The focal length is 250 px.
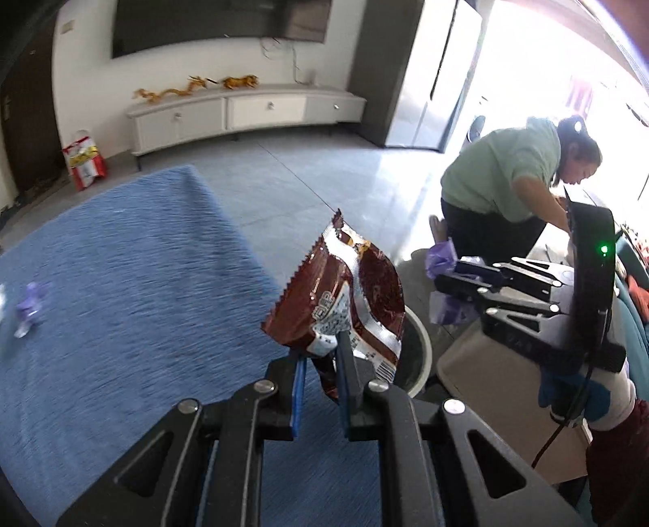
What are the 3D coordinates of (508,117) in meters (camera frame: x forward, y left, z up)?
(1.951, -2.323, 1.926)

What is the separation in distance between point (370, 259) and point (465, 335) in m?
0.618

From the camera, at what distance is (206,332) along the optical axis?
19.5 cm

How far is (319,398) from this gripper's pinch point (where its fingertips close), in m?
0.077

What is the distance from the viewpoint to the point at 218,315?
20.7 centimetres

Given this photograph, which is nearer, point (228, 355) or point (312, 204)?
point (228, 355)

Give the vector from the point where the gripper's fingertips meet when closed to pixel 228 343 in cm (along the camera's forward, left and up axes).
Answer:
(6.2, 7.7, -2.4)

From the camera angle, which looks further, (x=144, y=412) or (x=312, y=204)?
(x=312, y=204)

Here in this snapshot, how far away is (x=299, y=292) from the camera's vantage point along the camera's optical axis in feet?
0.321

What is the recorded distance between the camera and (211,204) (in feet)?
0.968

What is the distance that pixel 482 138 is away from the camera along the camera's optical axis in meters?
0.659

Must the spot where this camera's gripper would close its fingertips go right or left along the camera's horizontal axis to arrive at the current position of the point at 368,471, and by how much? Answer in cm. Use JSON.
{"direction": "right", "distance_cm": 3.6}

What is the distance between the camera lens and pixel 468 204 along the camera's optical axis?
0.768 metres

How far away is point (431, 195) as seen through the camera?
1.447 metres

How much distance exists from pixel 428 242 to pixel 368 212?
322mm

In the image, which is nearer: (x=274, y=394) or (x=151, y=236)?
(x=274, y=394)

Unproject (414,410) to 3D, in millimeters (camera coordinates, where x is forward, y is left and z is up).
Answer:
(63, -28, -41)

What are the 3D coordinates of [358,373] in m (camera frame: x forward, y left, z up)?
(0.084, -0.013, -0.036)

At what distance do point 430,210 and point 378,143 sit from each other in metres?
0.893

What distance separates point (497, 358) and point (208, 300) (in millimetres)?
533

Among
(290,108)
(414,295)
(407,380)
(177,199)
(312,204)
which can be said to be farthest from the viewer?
(290,108)

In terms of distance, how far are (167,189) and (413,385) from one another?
52.2cm

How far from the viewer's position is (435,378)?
1.925 feet

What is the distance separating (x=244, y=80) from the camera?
1239 mm

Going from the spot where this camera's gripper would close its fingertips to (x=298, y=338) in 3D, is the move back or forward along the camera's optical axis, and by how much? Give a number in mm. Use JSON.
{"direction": "back", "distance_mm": 40}

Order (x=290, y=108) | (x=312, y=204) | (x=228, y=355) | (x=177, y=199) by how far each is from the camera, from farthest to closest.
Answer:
(x=290, y=108) > (x=312, y=204) > (x=177, y=199) > (x=228, y=355)

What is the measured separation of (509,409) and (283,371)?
0.568 metres
